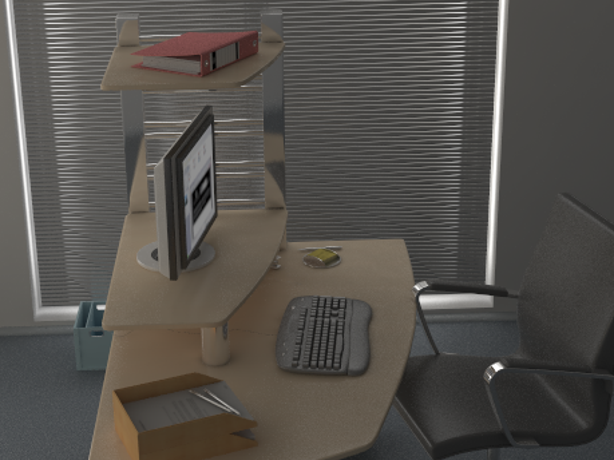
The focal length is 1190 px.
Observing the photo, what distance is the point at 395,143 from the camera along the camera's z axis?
4.99m

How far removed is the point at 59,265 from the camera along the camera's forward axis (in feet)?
16.8

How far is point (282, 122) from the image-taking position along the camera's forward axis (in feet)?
13.0

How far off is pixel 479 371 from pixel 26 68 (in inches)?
88.3

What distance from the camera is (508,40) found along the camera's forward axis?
477cm

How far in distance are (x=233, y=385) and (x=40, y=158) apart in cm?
201

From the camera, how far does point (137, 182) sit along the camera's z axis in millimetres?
4006

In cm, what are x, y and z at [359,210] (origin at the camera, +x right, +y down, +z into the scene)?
(22, -8, 510)

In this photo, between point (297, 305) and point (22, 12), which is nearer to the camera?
point (297, 305)

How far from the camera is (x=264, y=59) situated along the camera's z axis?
364 centimetres

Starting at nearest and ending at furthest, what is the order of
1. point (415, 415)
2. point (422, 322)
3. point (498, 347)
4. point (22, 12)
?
point (415, 415) < point (422, 322) < point (22, 12) < point (498, 347)

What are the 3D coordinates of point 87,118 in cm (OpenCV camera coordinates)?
(-91, -46, 487)

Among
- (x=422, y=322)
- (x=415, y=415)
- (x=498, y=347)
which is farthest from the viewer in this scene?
(x=498, y=347)

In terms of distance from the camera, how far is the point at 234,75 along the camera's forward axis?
3468mm

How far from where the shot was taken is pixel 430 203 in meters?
5.10

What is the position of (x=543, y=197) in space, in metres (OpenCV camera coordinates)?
(1.00, -0.14, 5.05)

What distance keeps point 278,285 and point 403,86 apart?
137cm

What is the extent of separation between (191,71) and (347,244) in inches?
39.2

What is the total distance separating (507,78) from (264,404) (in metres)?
2.18

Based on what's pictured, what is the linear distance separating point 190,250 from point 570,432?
123 centimetres

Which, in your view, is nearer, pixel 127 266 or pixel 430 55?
pixel 127 266

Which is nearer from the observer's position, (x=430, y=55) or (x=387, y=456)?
(x=387, y=456)

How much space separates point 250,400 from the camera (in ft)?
10.5
